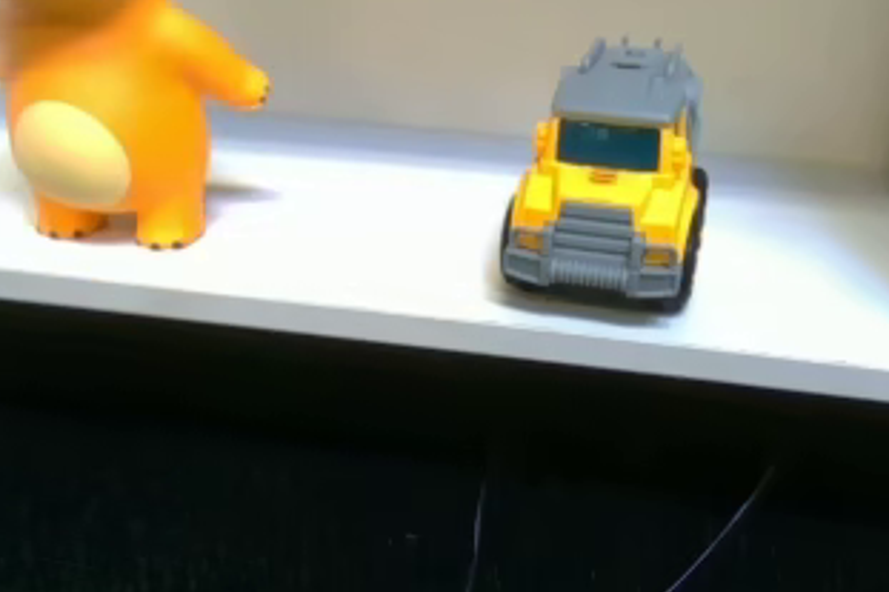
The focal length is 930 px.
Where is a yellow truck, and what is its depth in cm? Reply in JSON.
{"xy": [607, 178], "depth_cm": 28.4}
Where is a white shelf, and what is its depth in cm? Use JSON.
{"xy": [350, 278], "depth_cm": 32.3}
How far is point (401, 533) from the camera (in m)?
0.351
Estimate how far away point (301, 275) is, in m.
0.323
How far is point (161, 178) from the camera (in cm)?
32.1
